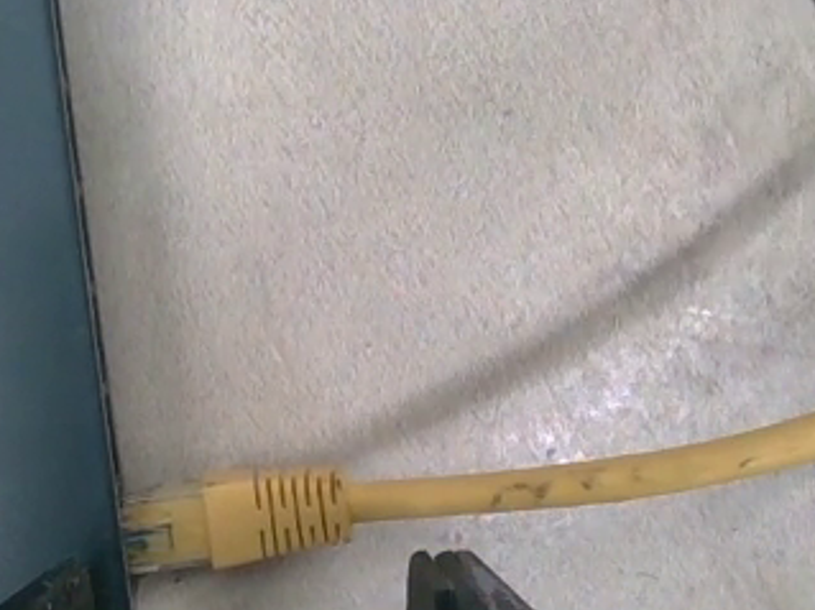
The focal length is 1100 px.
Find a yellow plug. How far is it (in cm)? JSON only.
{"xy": [254, 516], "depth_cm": 16.1}
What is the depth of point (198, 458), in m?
0.177
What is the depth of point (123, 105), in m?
0.168
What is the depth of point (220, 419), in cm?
17.7
